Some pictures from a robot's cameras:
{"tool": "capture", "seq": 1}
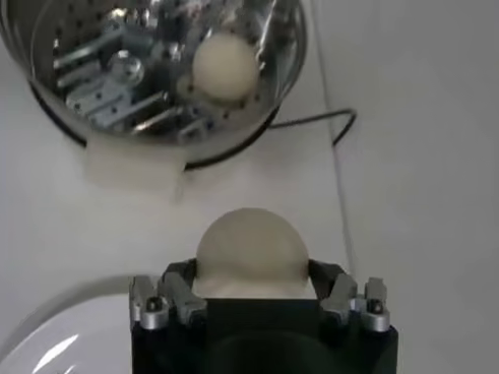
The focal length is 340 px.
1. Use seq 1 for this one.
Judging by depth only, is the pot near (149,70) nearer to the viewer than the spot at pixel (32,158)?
yes
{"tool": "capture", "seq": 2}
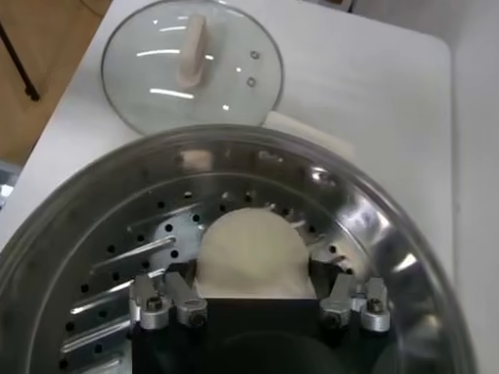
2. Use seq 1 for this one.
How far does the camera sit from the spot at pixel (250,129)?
~0.327 metres
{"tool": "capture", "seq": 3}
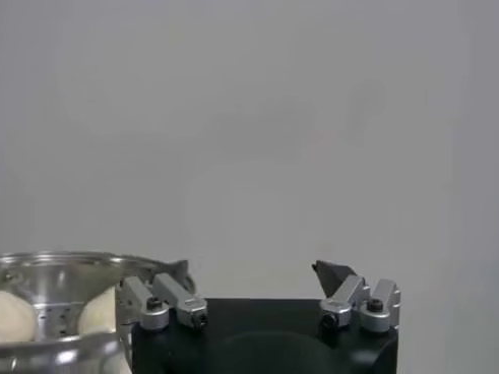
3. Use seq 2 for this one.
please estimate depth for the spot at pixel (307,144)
~0.249 metres
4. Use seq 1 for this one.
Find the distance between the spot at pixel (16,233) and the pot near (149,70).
~0.271 metres
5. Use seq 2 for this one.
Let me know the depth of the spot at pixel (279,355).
~0.130 metres
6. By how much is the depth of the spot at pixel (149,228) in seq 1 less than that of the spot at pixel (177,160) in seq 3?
0.182 metres
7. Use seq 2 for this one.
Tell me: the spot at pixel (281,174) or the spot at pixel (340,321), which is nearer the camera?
the spot at pixel (340,321)
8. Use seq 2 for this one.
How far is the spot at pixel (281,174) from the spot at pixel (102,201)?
~0.144 metres
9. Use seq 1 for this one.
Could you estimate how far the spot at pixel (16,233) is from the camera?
~0.420 metres
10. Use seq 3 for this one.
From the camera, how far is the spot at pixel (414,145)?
~0.506 metres
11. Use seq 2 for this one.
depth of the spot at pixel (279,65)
~0.549 metres
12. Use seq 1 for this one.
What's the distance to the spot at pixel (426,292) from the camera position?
~0.475 metres
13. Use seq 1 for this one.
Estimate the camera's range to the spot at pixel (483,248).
~0.450 metres
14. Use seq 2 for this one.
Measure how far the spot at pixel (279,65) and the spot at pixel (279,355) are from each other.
~0.496 metres
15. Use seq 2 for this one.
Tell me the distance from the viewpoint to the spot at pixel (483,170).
~0.475 metres
